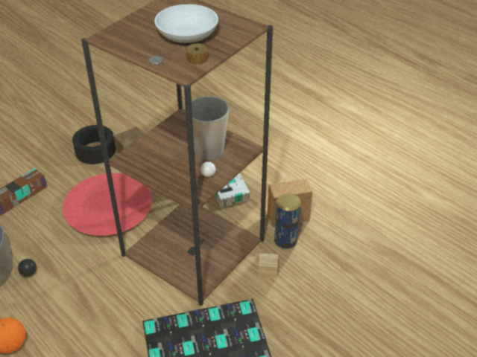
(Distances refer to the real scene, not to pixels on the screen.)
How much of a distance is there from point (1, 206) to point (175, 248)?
17.26 inches

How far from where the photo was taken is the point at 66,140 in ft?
5.82

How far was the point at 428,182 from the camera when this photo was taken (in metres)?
1.65

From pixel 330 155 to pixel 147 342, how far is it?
725 mm

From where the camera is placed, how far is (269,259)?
4.648 ft

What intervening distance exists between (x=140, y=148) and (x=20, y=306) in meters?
0.43

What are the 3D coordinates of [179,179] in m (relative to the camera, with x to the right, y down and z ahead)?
(-0.114, 0.002, 1.245)

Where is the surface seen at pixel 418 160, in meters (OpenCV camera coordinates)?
(0.477, -0.048, 1.716)

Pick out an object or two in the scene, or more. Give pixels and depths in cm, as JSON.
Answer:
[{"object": "cup", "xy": [209, 131], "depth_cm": 122.8}]

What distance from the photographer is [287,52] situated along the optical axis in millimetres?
2108

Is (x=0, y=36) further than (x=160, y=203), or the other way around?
(x=0, y=36)

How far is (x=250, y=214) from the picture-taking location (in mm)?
1568

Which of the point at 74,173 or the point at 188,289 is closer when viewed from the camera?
the point at 188,289

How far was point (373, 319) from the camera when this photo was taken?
1346 millimetres

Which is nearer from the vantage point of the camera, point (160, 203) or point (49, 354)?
point (49, 354)

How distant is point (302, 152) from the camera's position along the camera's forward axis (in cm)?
174.0

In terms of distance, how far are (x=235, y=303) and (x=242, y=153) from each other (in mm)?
318

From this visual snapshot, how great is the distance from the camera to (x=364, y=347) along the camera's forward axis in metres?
1.30
